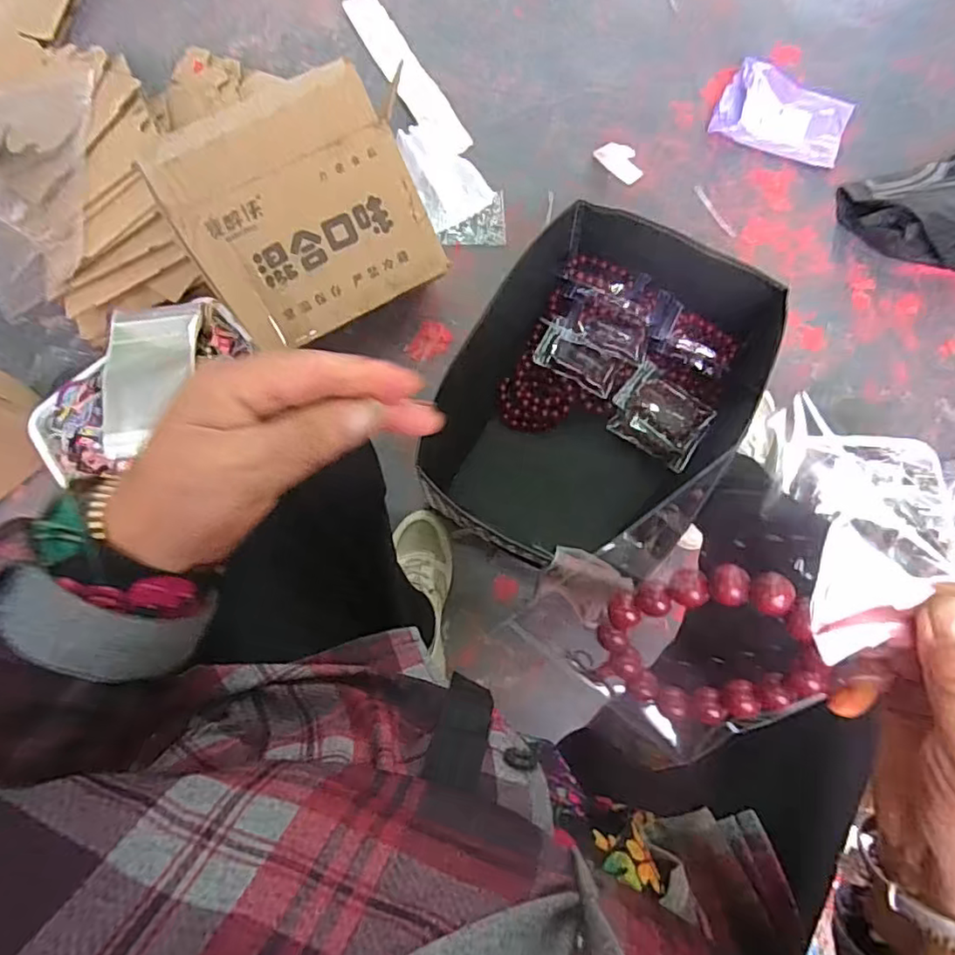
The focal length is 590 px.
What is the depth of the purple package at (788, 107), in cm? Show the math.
Edges: (722, 94), (843, 137)
True span ≈ 21.0 cm
Span in the image = √((843 - 722)² + (137 - 94)²) = 128 px
Distance = focal length × true span / span in the image = 590 × 21.0 / 128 = 96.8 cm
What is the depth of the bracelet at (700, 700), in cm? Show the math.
Edges: (597, 673), (829, 673)
True span ≈ 9.5 cm
Span in the image = 829 - 597 = 232 px
Distance = focal length × true span / span in the image = 590 × 9.5 / 232 = 24.2 cm
